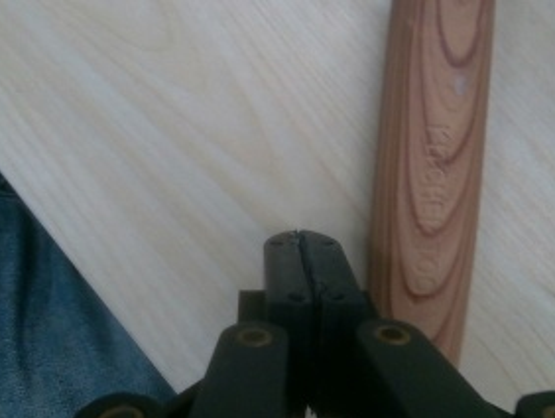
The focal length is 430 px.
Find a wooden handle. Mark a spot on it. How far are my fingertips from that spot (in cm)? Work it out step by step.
Where the fingertips would meet: at (292, 269), depth ≈ 11.2 cm
Wooden handle: at (435, 95), depth ≈ 8.9 cm
Ahead = object depth − fingertip depth = 8.9 − 11.2 = -2.3 cm
Right of the fingertips ≈ 2.8 cm
Down from the fingertips ≈ -3.8 cm
Distance = √(ahead² + right² + down²) = √((-2.3)² + 2.8² + (-3.8)²) = 5.3 cm
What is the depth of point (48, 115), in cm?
12.6
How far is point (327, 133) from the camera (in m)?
0.114
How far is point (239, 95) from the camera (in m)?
0.117
